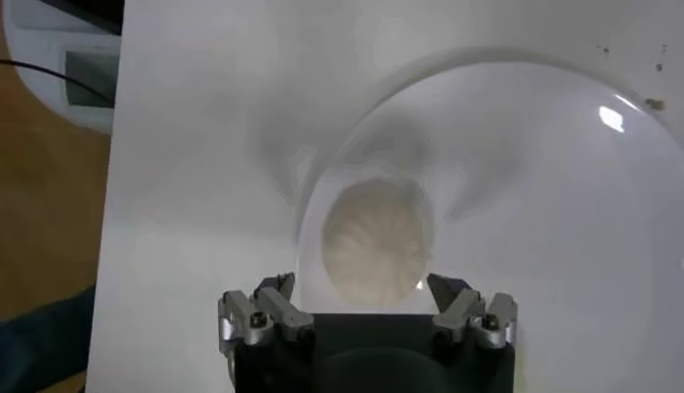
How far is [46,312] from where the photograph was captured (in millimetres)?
721

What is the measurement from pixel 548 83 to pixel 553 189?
3.20 inches

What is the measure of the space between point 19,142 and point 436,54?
135.9 cm

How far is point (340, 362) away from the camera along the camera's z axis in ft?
0.440

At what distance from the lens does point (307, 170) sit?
294mm

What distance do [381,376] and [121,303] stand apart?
0.268 metres

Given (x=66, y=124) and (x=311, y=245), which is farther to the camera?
(x=66, y=124)

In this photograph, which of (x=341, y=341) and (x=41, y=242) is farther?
(x=41, y=242)

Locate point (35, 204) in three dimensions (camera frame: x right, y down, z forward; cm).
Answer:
(-96.8, 1.2, 109.6)

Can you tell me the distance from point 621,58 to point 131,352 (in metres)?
0.471

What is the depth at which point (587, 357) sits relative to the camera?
0.915 ft

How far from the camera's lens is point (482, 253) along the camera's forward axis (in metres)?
0.283

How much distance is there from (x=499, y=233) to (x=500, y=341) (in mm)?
151

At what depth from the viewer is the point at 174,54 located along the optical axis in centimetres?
30.0

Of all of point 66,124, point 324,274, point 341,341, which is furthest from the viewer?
point 66,124

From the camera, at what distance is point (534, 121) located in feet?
0.896

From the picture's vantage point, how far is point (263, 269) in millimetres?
295

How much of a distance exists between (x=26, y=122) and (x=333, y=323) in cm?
139.5

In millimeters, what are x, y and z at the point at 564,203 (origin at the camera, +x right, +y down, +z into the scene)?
(174, 2, 279)

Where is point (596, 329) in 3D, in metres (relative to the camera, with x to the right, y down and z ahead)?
(0.199, 0.102, 0.279)

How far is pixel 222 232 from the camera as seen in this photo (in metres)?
0.296

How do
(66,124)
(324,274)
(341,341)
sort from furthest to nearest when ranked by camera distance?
(66,124), (324,274), (341,341)

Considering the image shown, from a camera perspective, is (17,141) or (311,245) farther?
(17,141)
